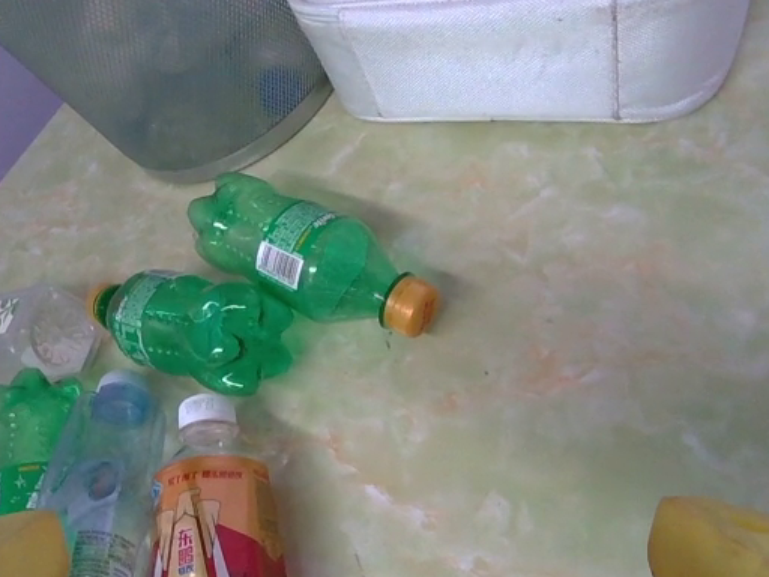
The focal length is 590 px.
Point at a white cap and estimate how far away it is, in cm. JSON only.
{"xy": [206, 407], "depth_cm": 30.5}
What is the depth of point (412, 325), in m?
0.297
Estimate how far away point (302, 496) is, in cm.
30.5
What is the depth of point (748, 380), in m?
0.248
